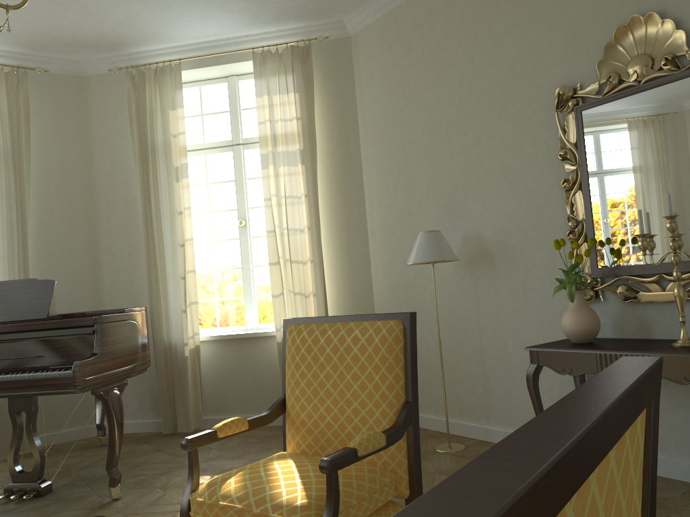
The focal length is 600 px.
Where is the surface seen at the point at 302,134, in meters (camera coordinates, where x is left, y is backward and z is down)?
(0.38, -5.33, -1.11)

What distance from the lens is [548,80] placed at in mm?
3828

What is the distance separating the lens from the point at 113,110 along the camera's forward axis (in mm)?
5821

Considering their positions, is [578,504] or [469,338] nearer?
[578,504]

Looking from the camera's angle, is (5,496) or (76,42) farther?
(76,42)

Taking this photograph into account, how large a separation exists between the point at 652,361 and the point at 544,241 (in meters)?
3.36

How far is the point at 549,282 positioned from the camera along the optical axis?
153 inches

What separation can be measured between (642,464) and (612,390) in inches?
7.7

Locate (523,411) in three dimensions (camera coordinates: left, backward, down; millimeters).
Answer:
(-1225, -4091, 1050)

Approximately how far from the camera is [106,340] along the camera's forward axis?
12.1ft

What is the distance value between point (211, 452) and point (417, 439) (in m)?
2.97

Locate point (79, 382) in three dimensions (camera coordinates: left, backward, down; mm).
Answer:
(1509, -3392, 706)

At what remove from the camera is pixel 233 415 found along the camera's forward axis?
553 centimetres

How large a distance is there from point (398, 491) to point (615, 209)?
220 centimetres

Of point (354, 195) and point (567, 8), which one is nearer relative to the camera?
point (567, 8)

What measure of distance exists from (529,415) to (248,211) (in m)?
3.25

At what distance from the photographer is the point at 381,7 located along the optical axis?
16.6 feet

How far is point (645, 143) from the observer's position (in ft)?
10.8

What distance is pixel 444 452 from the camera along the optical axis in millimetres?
4147

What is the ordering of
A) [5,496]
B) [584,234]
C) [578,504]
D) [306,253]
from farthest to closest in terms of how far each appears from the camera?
1. [306,253]
2. [5,496]
3. [584,234]
4. [578,504]

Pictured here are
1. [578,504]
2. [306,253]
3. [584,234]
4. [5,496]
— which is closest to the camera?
[578,504]

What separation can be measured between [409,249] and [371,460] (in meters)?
2.89

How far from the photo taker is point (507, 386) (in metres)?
4.20
